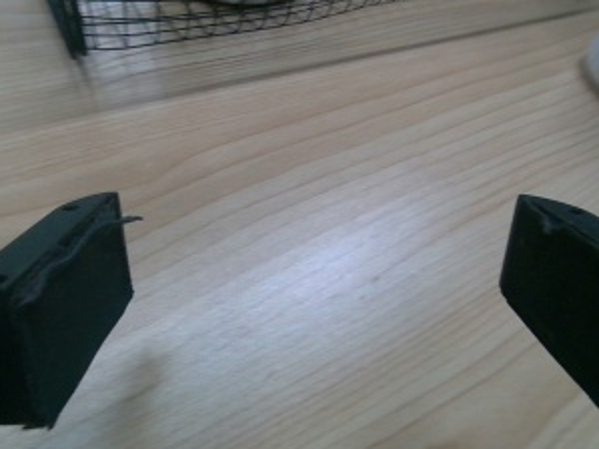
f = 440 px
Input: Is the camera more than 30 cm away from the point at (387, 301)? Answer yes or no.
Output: no
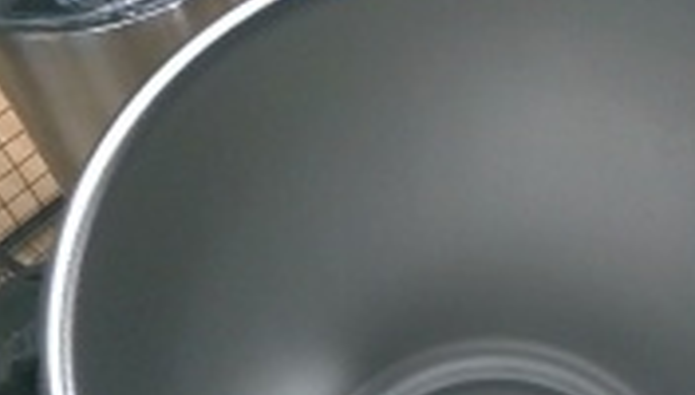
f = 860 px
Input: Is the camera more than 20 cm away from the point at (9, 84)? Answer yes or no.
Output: yes
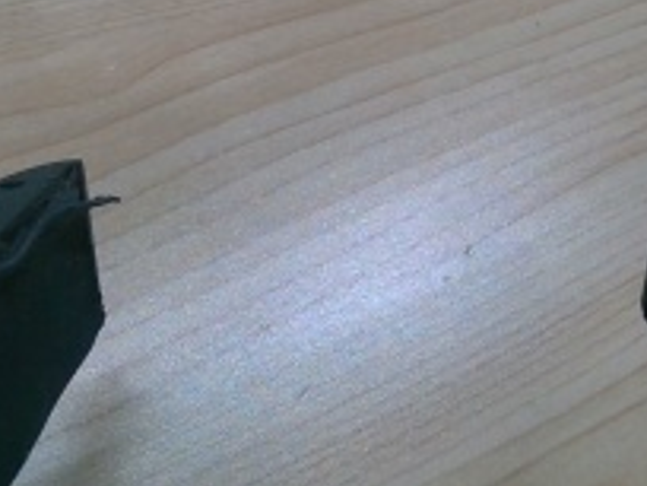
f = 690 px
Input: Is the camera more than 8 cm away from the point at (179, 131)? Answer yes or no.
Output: yes
